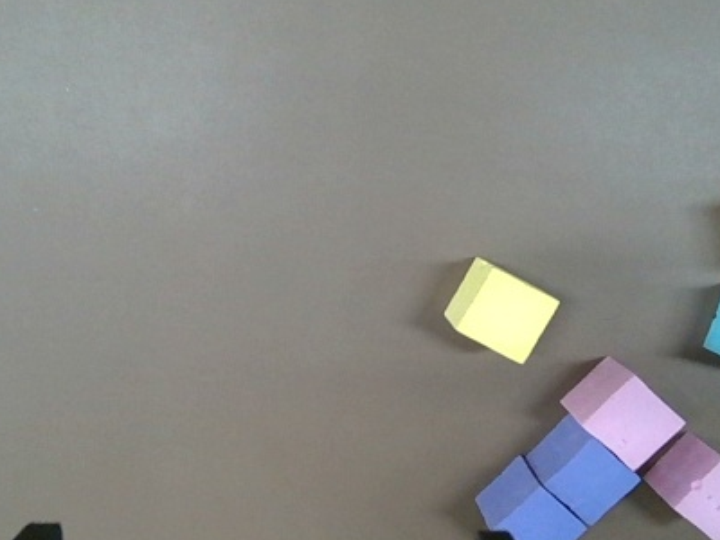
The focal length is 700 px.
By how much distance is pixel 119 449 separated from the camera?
635mm

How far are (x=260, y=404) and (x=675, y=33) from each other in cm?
47.4

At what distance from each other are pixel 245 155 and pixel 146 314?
6.59 inches

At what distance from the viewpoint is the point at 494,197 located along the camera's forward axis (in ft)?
2.008

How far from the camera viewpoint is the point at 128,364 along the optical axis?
2.045 ft

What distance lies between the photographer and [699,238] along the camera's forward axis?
0.625 m

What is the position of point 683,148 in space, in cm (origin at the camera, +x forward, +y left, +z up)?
(61.2, -27.2, 10.2)

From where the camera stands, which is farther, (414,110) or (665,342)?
(665,342)

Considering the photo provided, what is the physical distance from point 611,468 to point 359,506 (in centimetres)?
22.7

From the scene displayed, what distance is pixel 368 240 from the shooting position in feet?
2.012

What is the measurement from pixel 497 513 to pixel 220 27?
0.478 meters

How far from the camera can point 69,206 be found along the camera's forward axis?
59.9 centimetres

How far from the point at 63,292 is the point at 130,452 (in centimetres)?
16.2

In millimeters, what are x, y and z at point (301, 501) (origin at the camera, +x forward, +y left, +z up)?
(650, 56, -220)

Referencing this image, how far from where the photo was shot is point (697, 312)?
2.087ft

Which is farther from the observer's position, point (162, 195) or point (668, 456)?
point (668, 456)

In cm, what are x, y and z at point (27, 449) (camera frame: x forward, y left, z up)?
(63.3, 31.5, -17.0)

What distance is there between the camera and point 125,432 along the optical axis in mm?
633

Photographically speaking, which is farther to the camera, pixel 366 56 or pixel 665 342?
pixel 665 342

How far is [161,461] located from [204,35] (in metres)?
0.385

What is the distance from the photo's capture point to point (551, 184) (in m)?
0.612
